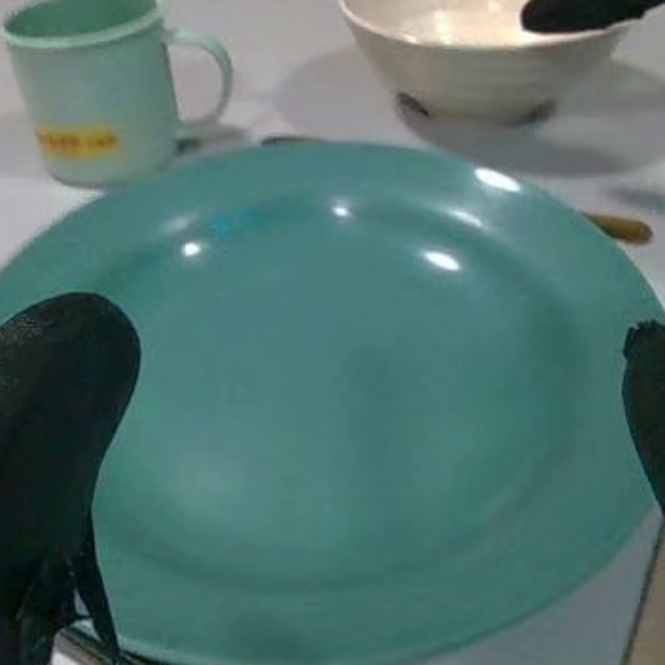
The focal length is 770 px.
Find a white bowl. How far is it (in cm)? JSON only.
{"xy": [434, 17], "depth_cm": 47.2}
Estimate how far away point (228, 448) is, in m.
0.241
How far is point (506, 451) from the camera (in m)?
0.229
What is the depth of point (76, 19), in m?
0.396
